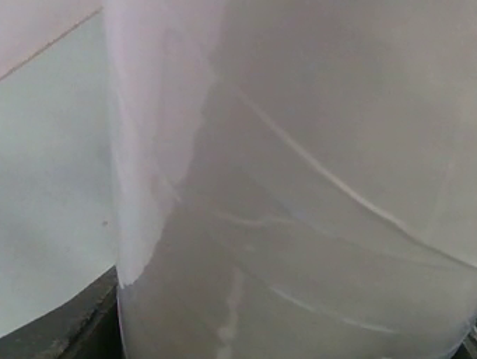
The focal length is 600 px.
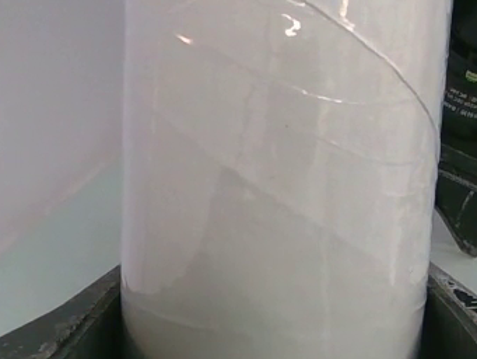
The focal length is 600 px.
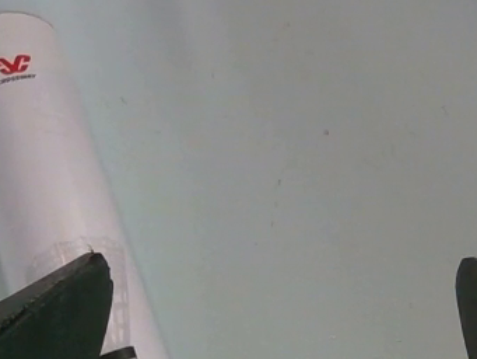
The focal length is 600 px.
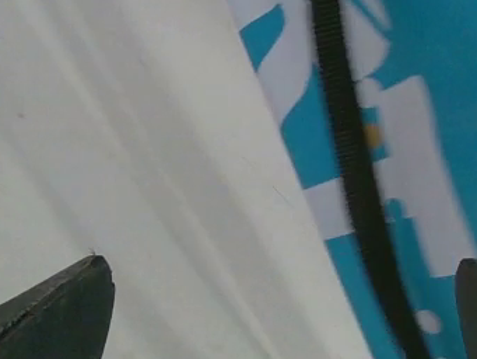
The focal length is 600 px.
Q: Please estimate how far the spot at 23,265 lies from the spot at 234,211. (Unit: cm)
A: 15 cm
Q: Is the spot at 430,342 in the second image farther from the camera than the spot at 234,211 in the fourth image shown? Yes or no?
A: no
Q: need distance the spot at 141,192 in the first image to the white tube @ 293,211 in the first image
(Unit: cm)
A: 2 cm
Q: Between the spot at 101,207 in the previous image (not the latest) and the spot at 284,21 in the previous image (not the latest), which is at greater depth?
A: the spot at 284,21 in the previous image (not the latest)
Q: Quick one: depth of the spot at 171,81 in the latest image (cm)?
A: 49 cm
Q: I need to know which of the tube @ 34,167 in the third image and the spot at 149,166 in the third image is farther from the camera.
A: the spot at 149,166 in the third image
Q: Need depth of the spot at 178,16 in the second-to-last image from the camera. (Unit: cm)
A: 47 cm
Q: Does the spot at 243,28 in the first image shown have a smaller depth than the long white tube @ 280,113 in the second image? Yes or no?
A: yes
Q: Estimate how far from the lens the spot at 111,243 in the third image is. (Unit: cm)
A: 31 cm
